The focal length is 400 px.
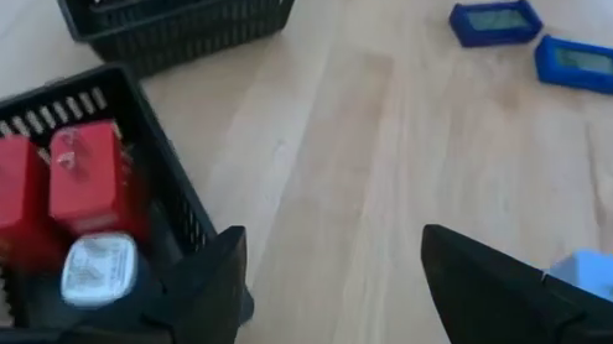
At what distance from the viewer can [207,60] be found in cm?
29.0

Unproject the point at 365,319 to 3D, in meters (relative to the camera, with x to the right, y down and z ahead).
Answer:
(0.030, 0.076, 0.207)

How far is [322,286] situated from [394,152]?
99 mm

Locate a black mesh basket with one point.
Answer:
[164, 183]

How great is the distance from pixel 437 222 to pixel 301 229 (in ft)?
0.26

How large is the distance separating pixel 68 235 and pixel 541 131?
297 mm

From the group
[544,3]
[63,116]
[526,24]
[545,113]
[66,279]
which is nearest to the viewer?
[66,279]

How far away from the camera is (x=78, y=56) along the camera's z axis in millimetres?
283

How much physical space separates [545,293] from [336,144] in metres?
0.20

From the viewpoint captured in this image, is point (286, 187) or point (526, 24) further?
point (526, 24)

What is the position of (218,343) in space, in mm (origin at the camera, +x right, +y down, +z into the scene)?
(-18, 35, 81)

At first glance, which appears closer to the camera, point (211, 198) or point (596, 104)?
point (211, 198)

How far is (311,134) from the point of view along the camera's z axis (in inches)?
10.36

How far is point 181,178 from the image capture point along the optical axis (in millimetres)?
178

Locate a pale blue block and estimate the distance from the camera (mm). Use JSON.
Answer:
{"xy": [599, 276], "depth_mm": 168}

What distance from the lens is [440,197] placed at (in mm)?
246

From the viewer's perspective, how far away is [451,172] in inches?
10.07

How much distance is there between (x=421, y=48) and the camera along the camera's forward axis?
311 mm

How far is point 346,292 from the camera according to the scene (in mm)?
213
